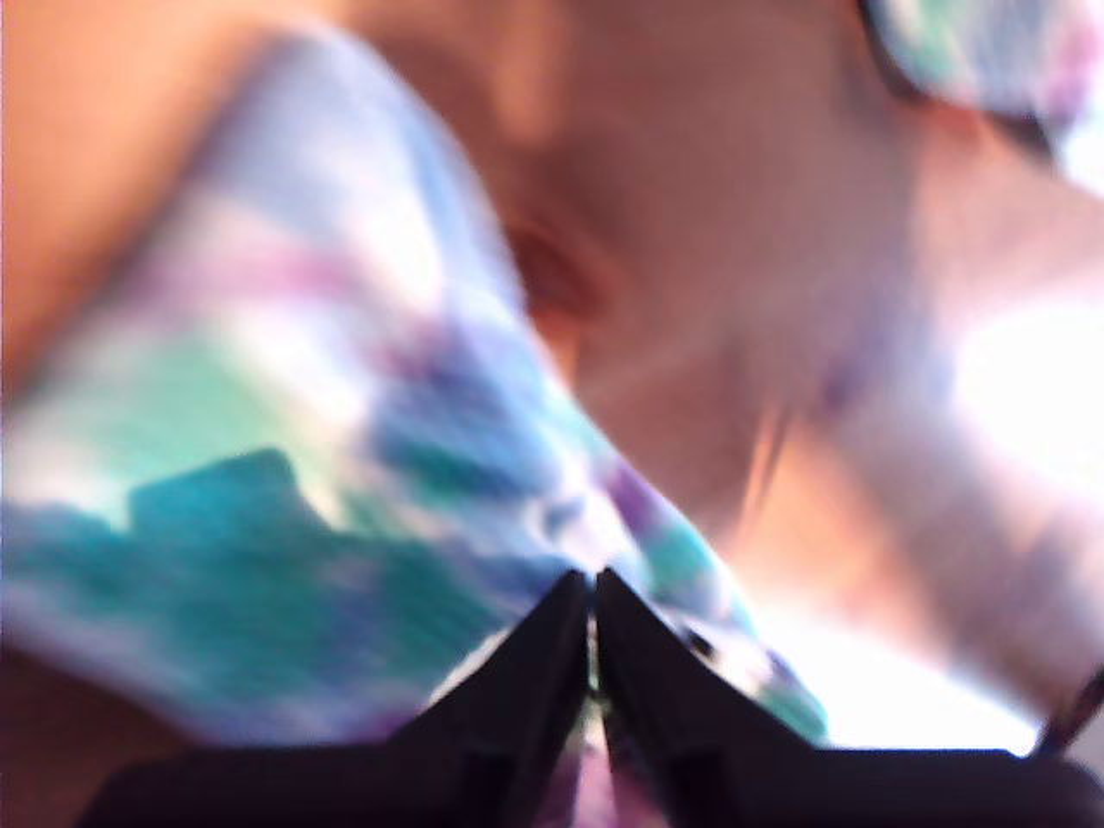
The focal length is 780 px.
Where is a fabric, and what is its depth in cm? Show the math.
Pixel: (304, 466)
Opposite edges: (99, 682), (560, 384)
Size in the image = sqrt((560 - 99)**2 + (682 - 384)**2) = 549 px
Actual size ~ 8.9 cm
Distance = focal length * actual size / size in the image = 780 * 8.9 / 549 = 12.6 cm
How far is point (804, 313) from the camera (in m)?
0.19
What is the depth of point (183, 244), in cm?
10.9
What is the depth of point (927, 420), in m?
0.24
